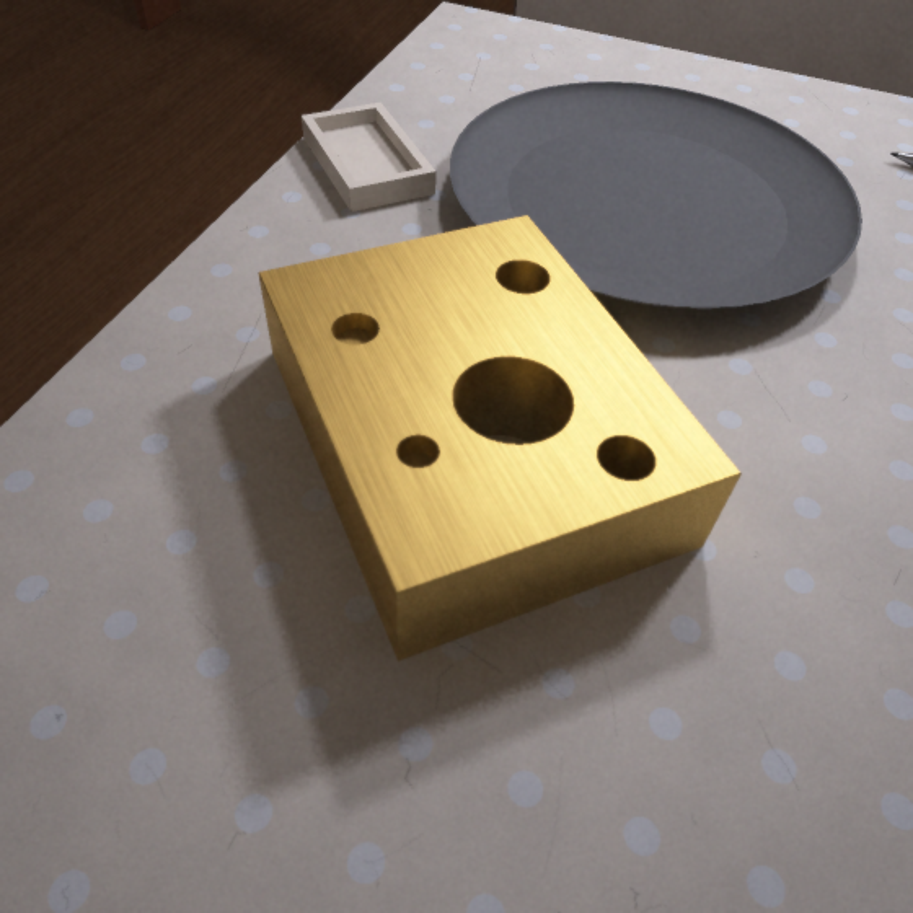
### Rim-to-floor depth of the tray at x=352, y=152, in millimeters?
9

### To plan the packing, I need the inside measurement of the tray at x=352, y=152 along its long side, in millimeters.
79

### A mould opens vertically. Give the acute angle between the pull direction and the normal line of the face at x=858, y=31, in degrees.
90

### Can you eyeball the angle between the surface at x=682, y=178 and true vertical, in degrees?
90

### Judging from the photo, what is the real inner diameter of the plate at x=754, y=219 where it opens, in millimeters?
239

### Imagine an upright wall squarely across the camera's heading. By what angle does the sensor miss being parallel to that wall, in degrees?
50

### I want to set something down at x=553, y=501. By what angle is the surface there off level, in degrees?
0

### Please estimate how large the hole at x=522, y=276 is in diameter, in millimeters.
25

